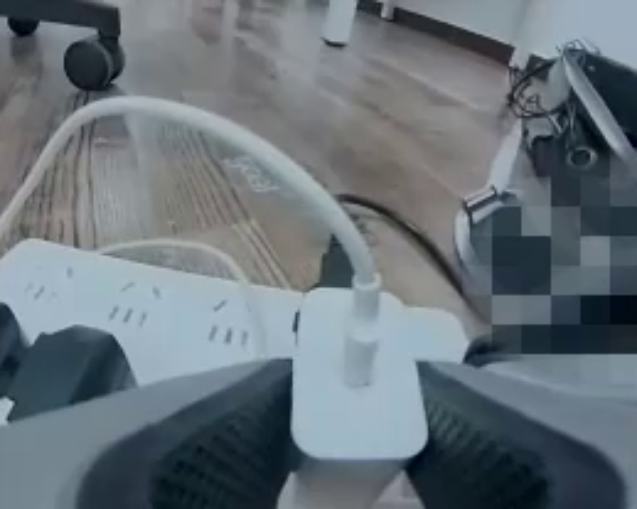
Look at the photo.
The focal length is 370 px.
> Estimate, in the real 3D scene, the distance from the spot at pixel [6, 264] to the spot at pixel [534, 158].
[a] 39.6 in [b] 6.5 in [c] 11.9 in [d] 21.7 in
[d]
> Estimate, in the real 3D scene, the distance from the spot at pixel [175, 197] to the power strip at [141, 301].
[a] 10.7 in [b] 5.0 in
[b]
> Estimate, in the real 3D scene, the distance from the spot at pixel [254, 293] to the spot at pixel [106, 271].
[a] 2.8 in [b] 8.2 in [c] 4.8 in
[a]
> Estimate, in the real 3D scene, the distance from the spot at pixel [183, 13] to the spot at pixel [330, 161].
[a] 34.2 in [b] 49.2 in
[a]
